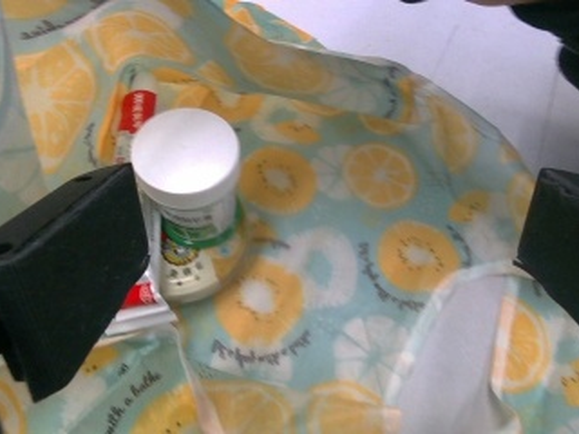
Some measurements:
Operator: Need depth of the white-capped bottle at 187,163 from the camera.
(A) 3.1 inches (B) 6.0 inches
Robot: (B) 6.0 inches
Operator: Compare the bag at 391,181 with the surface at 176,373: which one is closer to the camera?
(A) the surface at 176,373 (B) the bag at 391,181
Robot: (A) the surface at 176,373
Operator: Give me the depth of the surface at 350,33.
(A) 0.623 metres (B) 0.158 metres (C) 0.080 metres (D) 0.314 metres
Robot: (D) 0.314 metres
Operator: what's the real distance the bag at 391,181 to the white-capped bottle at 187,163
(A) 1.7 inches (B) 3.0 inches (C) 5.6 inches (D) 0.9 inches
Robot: (C) 5.6 inches
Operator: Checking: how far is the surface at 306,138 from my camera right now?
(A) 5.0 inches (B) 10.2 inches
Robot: (B) 10.2 inches
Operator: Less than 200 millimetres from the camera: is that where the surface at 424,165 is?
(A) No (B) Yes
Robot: (A) No
